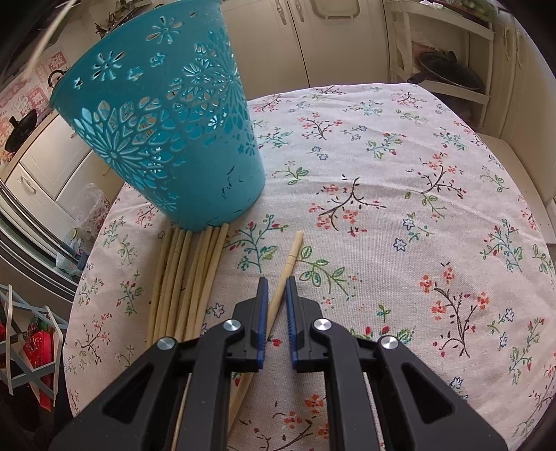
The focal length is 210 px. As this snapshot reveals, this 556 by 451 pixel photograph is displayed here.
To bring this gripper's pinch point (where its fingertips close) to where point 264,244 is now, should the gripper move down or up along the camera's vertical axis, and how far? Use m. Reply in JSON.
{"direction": "up", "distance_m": 0.027}

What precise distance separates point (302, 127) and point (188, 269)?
0.639 feet

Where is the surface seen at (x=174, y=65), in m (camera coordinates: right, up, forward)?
(-0.050, 0.081, 0.070)

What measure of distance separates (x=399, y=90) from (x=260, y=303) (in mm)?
351

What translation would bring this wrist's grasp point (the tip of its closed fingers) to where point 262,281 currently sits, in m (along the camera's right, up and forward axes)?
(-0.011, 0.007, -0.005)

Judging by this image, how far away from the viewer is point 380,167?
169 millimetres

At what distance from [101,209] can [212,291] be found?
93.2cm

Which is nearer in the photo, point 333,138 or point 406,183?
point 406,183

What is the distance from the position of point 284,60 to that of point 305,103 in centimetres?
72.8

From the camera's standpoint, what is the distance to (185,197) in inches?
5.49

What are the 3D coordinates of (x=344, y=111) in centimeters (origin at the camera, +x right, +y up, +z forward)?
(8.4, 15.3, 23.0)

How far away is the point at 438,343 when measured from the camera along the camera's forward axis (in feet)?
0.280

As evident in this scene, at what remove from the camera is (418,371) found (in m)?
0.047

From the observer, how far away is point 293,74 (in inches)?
30.16

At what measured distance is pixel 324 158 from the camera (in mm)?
191

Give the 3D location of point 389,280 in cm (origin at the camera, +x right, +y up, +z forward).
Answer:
(6.9, -3.0, 11.8)

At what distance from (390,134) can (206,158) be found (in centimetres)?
18.8

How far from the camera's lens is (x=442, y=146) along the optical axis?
0.166m

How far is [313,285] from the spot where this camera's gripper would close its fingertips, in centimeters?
2.1

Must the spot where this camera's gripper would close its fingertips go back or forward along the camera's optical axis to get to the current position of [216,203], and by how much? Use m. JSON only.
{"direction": "forward", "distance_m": 0.025}

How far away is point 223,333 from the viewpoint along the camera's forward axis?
7.3 centimetres

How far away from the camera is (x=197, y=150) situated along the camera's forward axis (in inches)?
4.56

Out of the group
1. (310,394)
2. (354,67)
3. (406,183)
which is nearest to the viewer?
(310,394)

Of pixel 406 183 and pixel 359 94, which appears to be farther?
pixel 359 94

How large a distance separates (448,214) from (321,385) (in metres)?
0.149

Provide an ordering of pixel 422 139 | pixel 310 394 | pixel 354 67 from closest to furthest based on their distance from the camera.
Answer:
pixel 310 394, pixel 422 139, pixel 354 67
